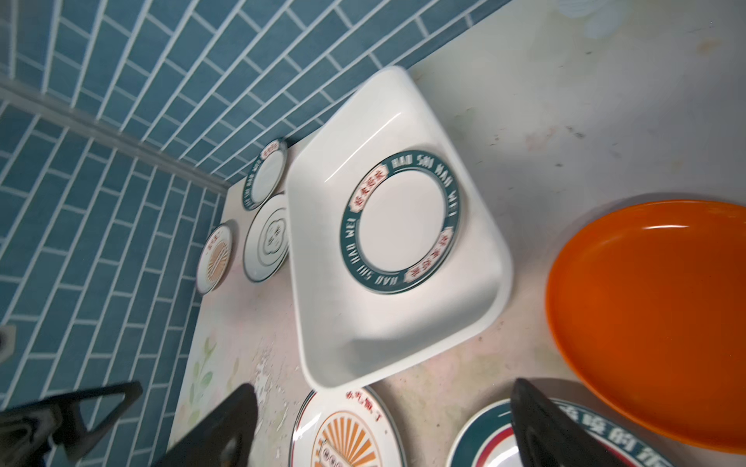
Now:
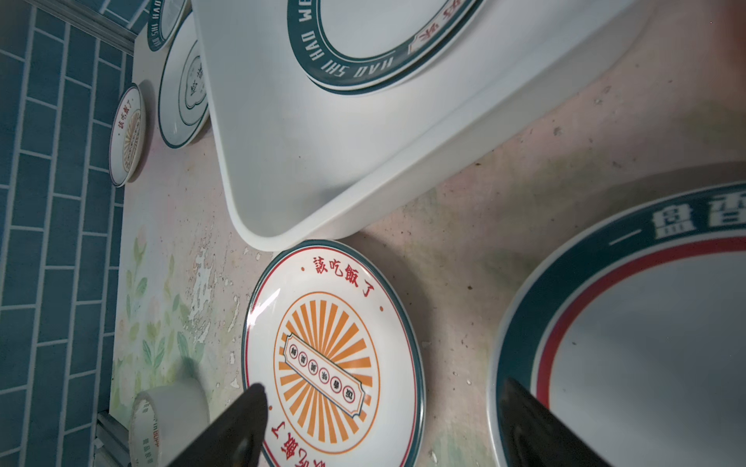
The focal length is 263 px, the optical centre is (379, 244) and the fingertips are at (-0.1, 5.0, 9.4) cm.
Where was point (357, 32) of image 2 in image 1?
[380, 251]
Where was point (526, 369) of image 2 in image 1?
out of view
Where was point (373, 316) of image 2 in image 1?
[381, 436]
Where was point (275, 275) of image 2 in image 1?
[318, 398]
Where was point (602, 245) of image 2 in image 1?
[495, 416]
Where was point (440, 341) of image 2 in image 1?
[421, 460]
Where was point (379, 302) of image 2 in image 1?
[384, 427]
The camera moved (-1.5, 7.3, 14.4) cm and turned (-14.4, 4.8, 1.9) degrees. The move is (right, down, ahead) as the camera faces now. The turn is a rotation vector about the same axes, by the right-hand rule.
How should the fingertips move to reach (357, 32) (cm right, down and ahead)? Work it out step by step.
In image 1: (380, 251)
Lens distortion: small, but non-square pixels can throw off triangulation
Depth by eye: about 19.3 cm
Right of the camera: about -1.6 cm
Down from the camera: about -14.6 cm
From the fingertips = (right, down, depth) - fingertips = (-1.6, -14.6, 19.3) - (-0.1, 5.0, 9.4) = (-1.5, -19.6, 9.9) cm
Between the fingers? no
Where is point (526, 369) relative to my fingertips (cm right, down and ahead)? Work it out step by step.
In image 1: out of view, so can't triangulate
Depth by eye: about 13.1 cm
Right of the camera: about 7.3 cm
Down from the camera: about 5.8 cm
From the fingertips = (right, down, depth) - fingertips = (7.3, 5.8, 13.1) - (-0.1, 5.0, 9.4) = (7.4, 0.8, 3.7) cm
Between the fingers? no
